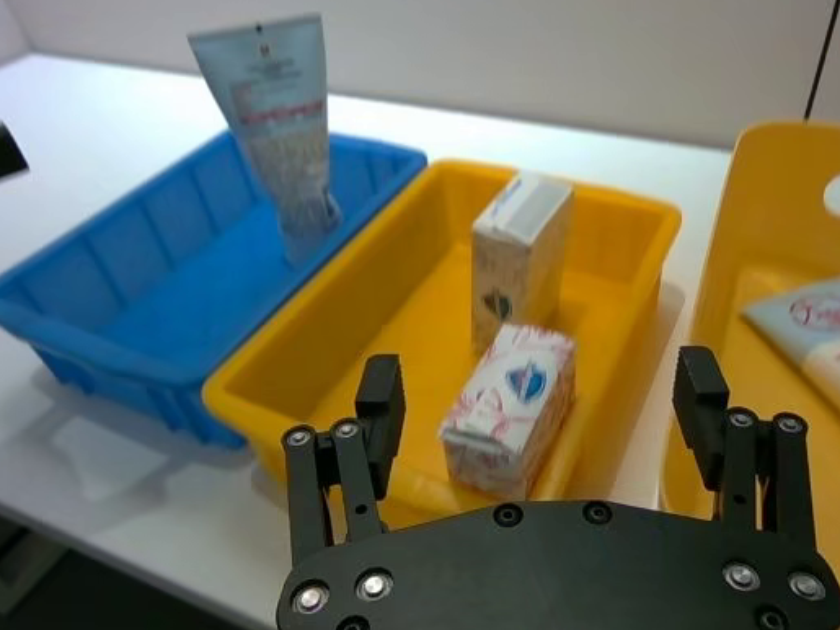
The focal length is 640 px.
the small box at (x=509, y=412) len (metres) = 0.069
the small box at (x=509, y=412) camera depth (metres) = 0.242
